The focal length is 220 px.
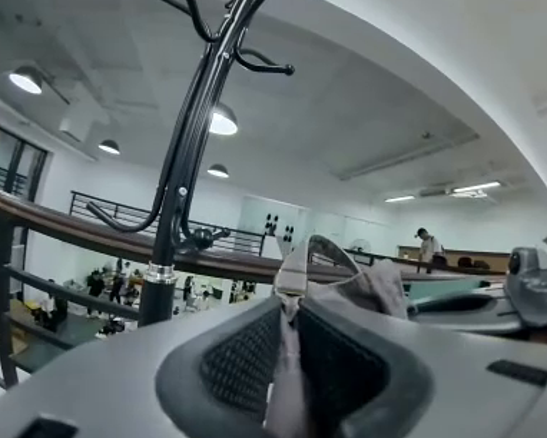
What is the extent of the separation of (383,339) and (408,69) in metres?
1.510

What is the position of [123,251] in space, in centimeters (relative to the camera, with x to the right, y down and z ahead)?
(-42.3, 9.9, 55.2)

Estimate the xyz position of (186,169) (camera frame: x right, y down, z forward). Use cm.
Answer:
(-13.1, -7.2, 30.8)

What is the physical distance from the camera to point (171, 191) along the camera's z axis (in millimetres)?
295

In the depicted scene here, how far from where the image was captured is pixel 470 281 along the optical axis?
82.1cm

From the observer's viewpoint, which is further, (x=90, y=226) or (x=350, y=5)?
(x=350, y=5)

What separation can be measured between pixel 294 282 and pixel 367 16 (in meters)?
1.310

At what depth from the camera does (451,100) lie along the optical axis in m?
1.085

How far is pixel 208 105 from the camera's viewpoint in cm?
31.4

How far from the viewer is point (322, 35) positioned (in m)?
0.905

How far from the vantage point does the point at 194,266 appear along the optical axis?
60.7cm

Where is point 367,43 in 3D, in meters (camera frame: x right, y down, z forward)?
(0.506, -0.946, 0.885)

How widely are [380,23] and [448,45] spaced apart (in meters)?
0.717

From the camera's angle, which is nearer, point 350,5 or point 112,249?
point 112,249

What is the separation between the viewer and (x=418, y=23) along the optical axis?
861 millimetres

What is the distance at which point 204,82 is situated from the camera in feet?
1.002

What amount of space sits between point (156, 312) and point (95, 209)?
17.8 centimetres

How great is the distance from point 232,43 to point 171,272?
1.320 ft

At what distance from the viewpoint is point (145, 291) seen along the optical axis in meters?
0.282

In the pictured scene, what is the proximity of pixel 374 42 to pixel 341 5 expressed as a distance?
0.276m
